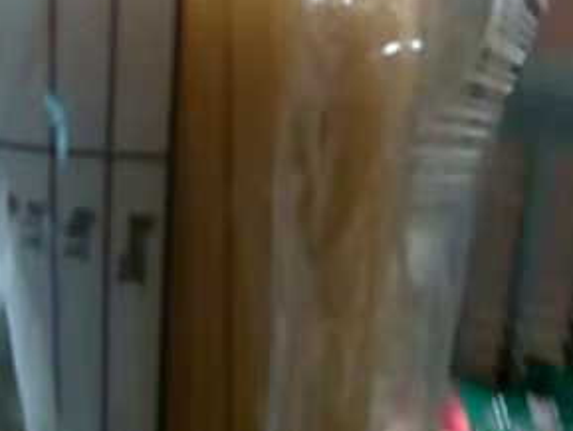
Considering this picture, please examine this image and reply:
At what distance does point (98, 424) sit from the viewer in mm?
55

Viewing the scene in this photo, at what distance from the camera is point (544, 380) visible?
1.254ft

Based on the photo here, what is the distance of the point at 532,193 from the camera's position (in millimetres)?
334

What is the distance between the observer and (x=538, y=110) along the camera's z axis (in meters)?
0.304
